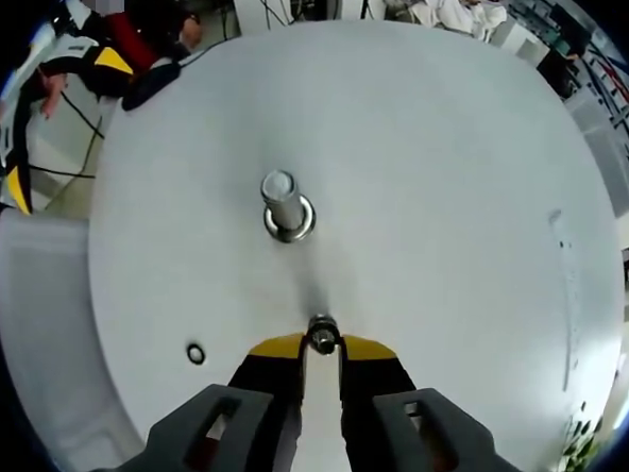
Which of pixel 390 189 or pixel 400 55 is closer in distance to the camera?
pixel 390 189

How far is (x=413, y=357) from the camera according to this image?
0.146 m

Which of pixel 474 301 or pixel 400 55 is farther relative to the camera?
pixel 400 55

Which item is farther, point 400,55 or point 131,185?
point 400,55

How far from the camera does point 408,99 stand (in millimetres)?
207

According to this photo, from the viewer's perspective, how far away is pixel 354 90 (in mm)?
209

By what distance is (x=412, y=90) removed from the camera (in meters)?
0.212

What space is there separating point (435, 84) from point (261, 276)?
0.311 meters

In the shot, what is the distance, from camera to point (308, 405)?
5.49 inches

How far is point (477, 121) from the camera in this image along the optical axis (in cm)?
20.3

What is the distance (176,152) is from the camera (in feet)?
0.641

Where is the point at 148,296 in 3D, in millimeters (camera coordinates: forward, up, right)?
(161, -55, -153)

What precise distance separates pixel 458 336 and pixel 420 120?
214 mm

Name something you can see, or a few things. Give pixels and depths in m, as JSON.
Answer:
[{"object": "large bolt", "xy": [286, 205], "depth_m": 0.114}, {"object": "small bolt", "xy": [322, 335], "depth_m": 0.122}]

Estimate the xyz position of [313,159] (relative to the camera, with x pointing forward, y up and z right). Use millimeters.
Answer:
(187, 66, 0)

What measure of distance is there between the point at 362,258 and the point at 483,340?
14.3 centimetres

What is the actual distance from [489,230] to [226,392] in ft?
0.769

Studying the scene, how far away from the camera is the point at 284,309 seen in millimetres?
158
